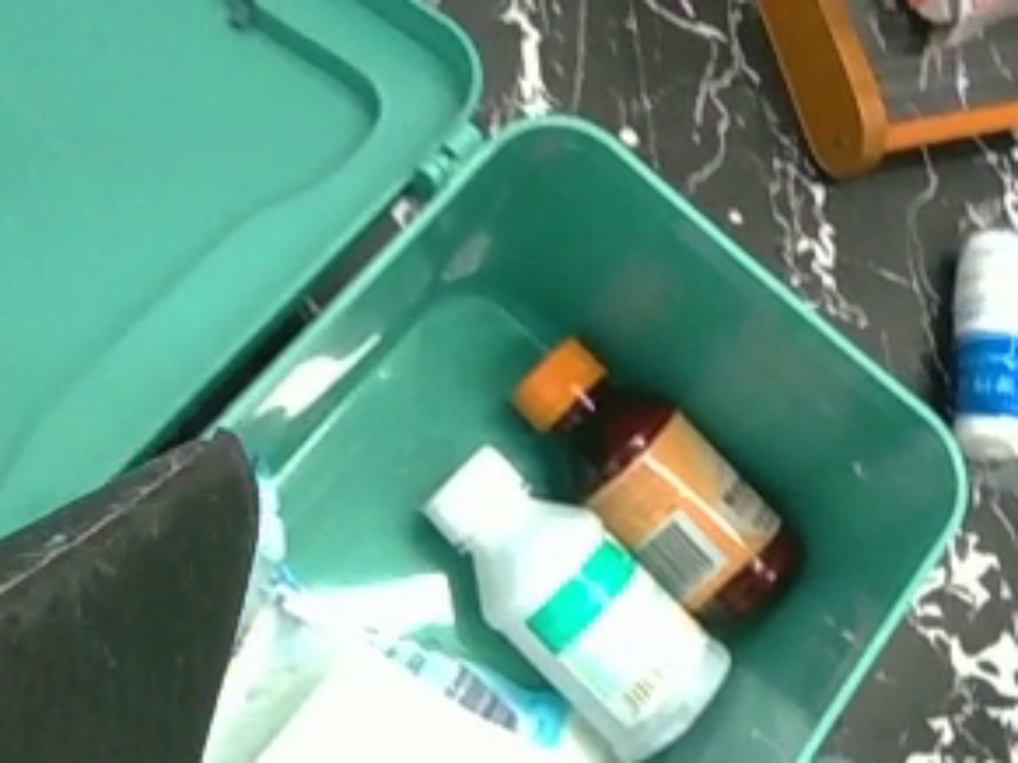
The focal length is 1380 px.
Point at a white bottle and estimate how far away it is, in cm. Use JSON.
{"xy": [610, 642], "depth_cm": 39.5}
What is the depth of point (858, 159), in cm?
49.9
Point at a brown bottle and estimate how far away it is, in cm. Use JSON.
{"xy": [673, 502], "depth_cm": 41.5}
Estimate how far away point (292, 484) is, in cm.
42.3
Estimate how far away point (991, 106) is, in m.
0.526
